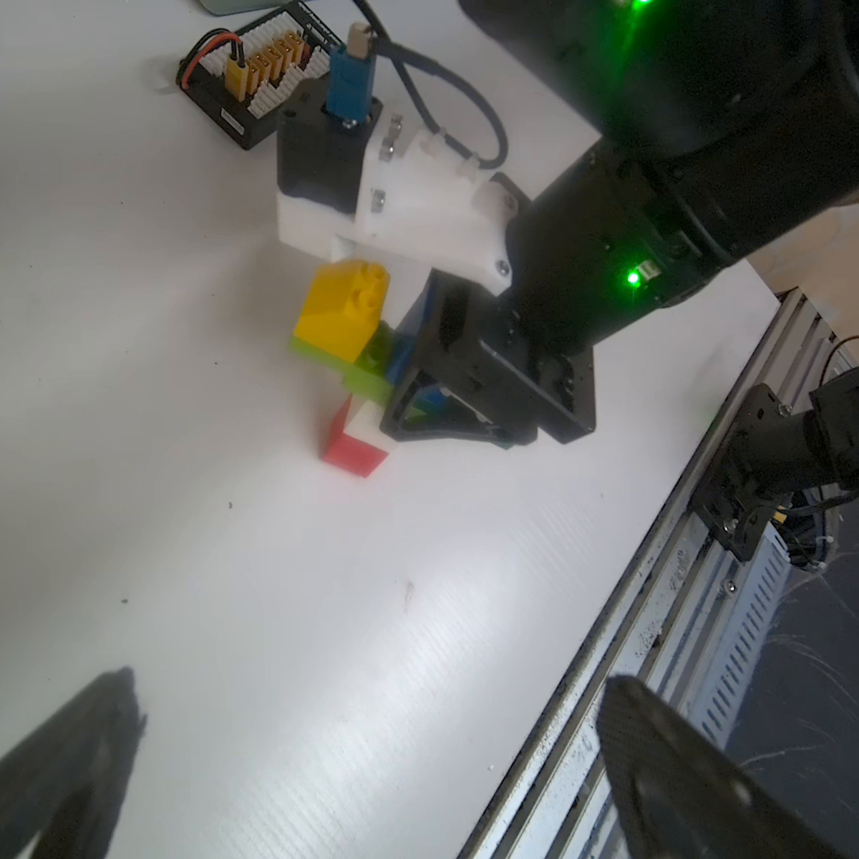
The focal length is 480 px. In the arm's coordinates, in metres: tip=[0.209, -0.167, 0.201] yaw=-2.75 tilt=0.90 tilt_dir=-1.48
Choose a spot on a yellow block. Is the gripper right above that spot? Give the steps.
Yellow block: at (341, 316)
Going straight down, the gripper lands at: (244, 655)
Offset right in the image ≈ 0.017 m
Offset up in the image ≈ 0.136 m
Image right, in the arm's axes = (cos(yaw), sin(yaw)) = (cos(-2.75), sin(-2.75)) = (-0.924, -0.382)
Image up, in the arm's axes = (-sin(yaw), cos(yaw)) = (0.382, -0.924)
Move = offset right · image right + offset up · image up = 0.017 · (-0.924, -0.382) + 0.136 · (0.382, -0.924) = (0.036, -0.132) m
Goal = tip + move = (0.209, -0.167) + (0.036, -0.132) = (0.245, -0.299) m
Distance to move = √(0.036² + (-0.132)²) = 0.137 m
Lined up (within 0.02 m)? 0.137 ≥ 0.02, so no
